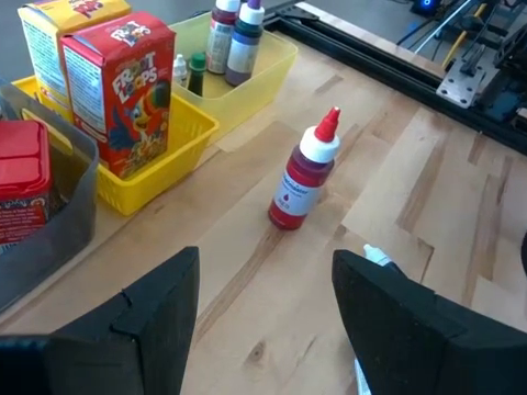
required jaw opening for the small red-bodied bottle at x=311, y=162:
3.2 centimetres
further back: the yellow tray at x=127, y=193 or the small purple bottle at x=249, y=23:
The small purple bottle
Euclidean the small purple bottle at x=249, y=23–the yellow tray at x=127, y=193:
26.0 centimetres
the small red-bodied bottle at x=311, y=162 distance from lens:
26.6 centimetres
